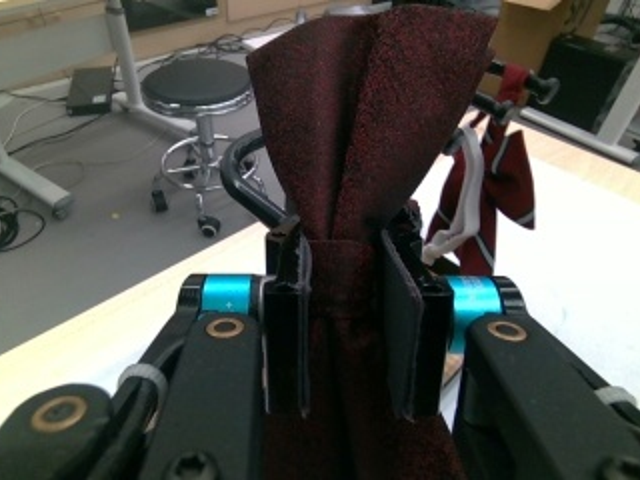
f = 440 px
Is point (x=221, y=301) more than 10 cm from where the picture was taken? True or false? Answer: false
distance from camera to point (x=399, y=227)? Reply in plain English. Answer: Along the camera's viewing axis, point (x=399, y=227) is 9.2 cm out.
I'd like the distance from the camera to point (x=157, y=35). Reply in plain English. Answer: Point (x=157, y=35) sits 236.0 cm from the camera.
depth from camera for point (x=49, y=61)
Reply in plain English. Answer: The camera sees point (x=49, y=61) at a depth of 148.9 cm.
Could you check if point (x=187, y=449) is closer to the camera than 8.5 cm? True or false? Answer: true
